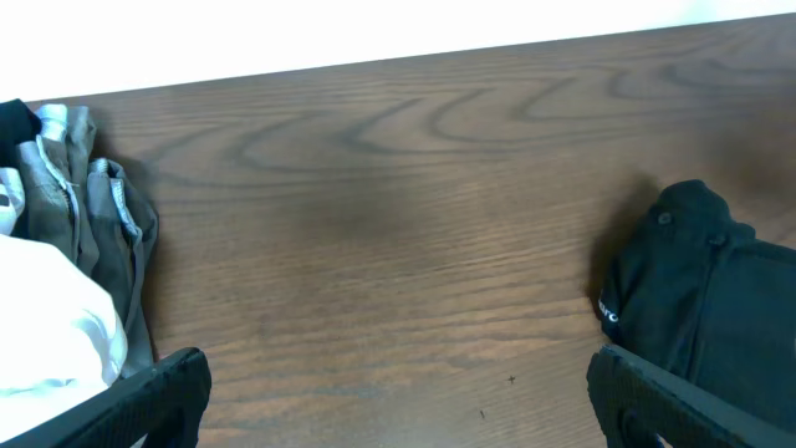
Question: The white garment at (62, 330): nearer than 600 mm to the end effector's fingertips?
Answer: Yes.

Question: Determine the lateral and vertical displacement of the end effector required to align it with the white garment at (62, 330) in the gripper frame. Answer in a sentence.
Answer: Move 190 mm left and 80 mm down.

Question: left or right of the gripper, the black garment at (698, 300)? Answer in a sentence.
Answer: I'm going with right.

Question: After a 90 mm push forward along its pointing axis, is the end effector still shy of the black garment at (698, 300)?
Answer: Yes.

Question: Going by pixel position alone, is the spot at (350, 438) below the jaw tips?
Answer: Yes.

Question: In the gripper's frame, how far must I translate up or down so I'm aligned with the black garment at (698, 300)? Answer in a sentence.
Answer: It's 142 mm down.

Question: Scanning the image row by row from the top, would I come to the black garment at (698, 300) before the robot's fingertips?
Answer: Yes.

